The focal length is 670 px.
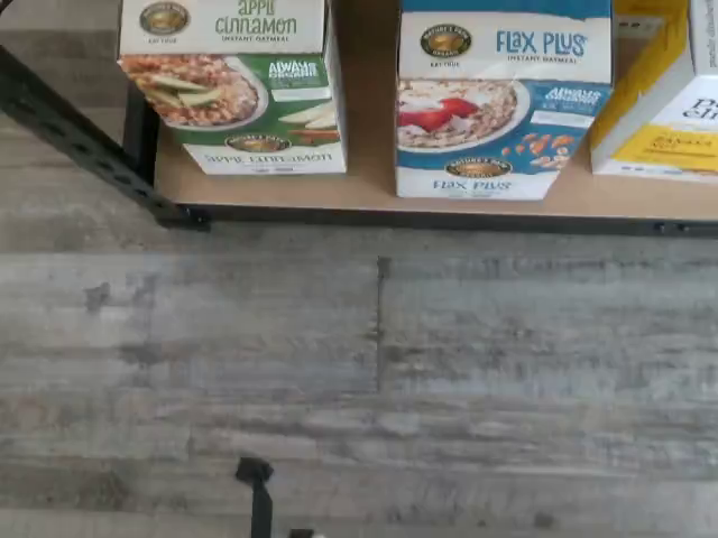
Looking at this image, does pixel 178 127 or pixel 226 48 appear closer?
pixel 226 48

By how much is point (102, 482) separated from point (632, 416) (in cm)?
50.3

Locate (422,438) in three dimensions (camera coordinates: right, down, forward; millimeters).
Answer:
(51, 148, 637)

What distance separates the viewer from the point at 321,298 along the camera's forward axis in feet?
2.171

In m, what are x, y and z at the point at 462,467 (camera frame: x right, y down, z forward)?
(0.088, 0.174, 0.632)

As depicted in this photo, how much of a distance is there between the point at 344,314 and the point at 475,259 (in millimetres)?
138

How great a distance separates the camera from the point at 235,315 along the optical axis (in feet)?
2.180

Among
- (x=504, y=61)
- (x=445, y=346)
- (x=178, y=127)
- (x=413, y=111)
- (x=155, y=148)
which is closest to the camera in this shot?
(x=504, y=61)

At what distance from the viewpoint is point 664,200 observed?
58.4 centimetres

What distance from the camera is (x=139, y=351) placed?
66.5 centimetres

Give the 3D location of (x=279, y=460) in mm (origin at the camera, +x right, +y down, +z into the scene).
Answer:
(-84, 170, 643)

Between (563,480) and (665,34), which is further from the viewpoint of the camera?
(563,480)

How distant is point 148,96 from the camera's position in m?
0.445

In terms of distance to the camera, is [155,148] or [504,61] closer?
[504,61]

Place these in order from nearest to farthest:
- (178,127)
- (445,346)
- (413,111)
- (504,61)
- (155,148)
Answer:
(504,61) < (413,111) < (178,127) < (155,148) < (445,346)

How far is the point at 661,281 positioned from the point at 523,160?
245 millimetres

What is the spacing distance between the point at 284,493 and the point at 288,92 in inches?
15.01

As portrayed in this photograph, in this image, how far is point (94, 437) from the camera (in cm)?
65.6

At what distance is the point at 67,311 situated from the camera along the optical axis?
26.55 inches

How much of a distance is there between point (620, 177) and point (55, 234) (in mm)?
544

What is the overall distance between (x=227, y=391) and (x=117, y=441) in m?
0.115

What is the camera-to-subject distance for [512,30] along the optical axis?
39.4cm

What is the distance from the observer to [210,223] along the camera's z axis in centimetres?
67.7
